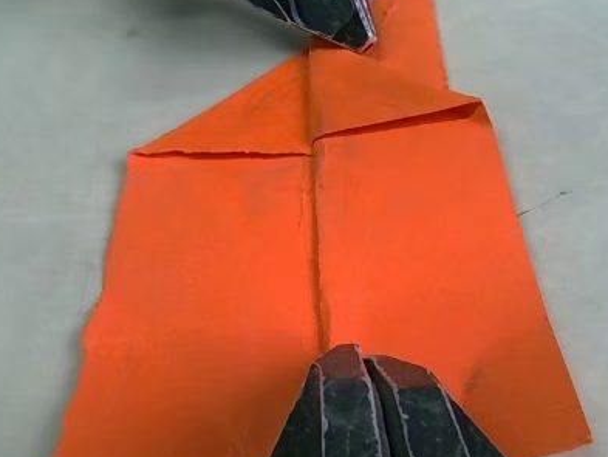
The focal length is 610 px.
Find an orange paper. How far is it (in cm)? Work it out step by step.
Location: (330, 209)
Edge pixels: (84, 339), (510, 203)
Apparent span = sqrt((510 - 84)^2 + (339 - 203)^2) = 447 px
Real span ≈ 8.8 cm
Depth = focal length * real span / apparent span = 610 * 8.8 / 447 = 12.0 cm
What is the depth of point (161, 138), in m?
0.148
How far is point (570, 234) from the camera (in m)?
0.124
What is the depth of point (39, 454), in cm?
10.8
